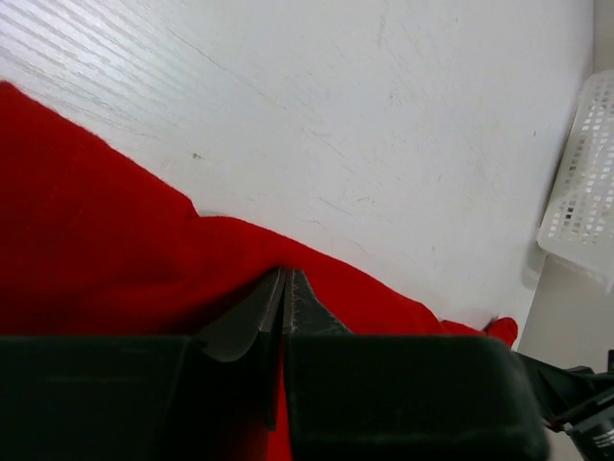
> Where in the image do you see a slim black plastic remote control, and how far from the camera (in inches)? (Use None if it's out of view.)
None
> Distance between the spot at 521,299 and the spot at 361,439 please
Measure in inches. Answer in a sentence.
The distance separating the spot at 521,299 and the spot at 361,439 is roughly 27.6 in.
